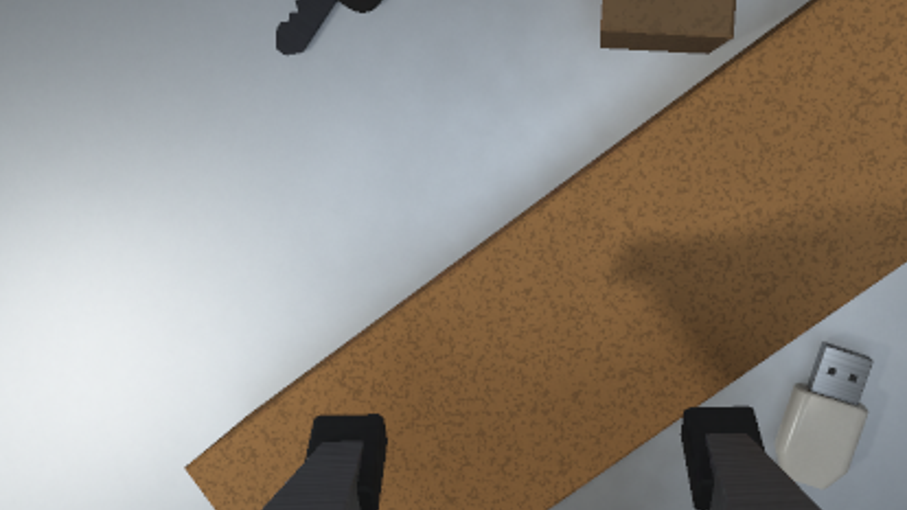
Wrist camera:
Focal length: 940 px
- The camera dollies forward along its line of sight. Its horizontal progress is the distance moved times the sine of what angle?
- approximately 12 degrees
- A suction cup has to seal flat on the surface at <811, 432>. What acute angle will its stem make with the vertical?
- approximately 0 degrees
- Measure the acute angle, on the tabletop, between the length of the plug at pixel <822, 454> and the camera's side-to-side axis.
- approximately 73 degrees
